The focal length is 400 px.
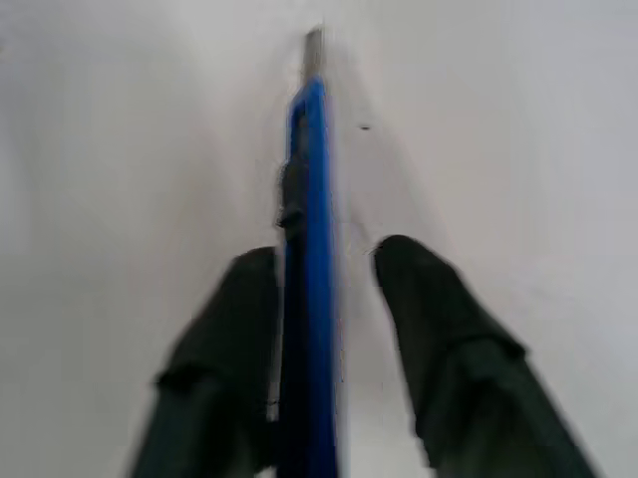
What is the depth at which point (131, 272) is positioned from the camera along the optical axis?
111 millimetres

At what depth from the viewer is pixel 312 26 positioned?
0.143 metres

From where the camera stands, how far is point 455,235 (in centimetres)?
12.2

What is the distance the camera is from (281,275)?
0.091 metres

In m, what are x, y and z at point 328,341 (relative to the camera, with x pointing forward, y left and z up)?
(0.079, -0.003, -0.021)

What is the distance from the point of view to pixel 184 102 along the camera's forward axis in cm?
13.2

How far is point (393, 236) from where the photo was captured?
94 millimetres

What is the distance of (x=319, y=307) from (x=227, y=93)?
8.7cm

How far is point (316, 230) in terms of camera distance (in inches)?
3.60

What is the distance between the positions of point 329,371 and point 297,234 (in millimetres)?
32

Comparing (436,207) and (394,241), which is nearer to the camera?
(394,241)

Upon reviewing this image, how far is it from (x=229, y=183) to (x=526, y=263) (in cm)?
9.5

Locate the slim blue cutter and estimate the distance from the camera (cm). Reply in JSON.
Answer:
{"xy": [307, 209], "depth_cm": 9.3}

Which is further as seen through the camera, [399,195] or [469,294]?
[399,195]

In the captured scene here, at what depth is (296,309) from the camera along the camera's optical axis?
8.3 cm

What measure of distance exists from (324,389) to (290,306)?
19 mm

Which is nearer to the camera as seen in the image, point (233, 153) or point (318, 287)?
point (318, 287)

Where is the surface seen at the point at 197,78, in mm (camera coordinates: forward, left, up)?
(135, 39, 54)
